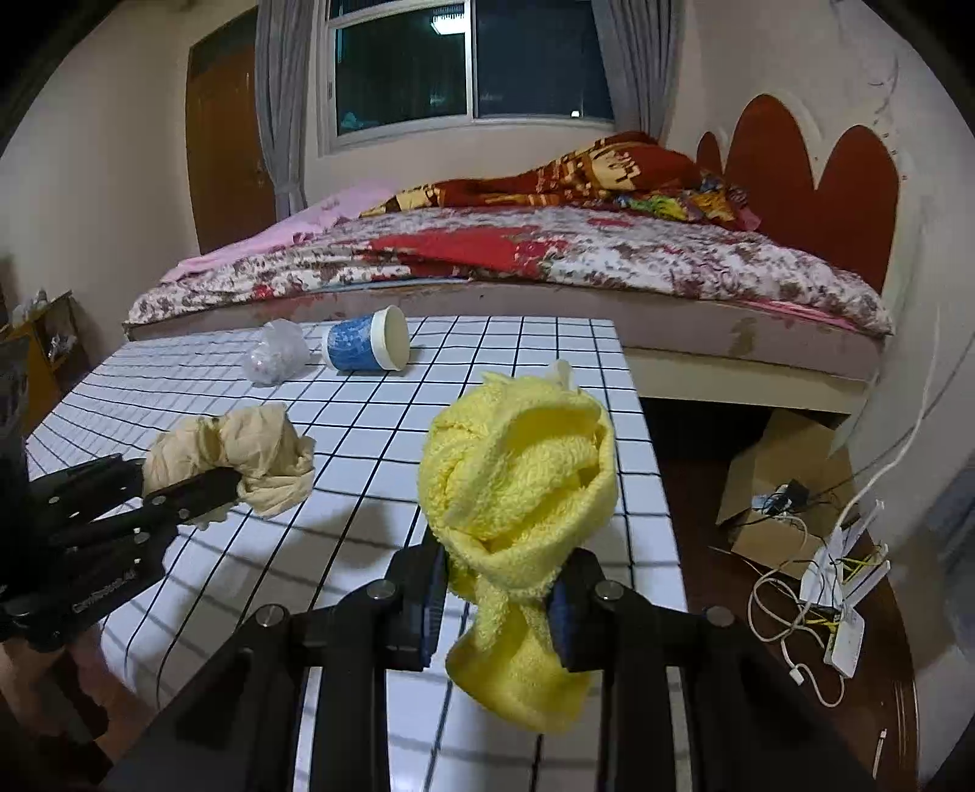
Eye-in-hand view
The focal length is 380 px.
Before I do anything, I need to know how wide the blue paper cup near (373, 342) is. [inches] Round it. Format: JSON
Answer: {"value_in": 2}
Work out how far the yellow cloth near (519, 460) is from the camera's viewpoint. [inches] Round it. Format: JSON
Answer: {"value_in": 3}
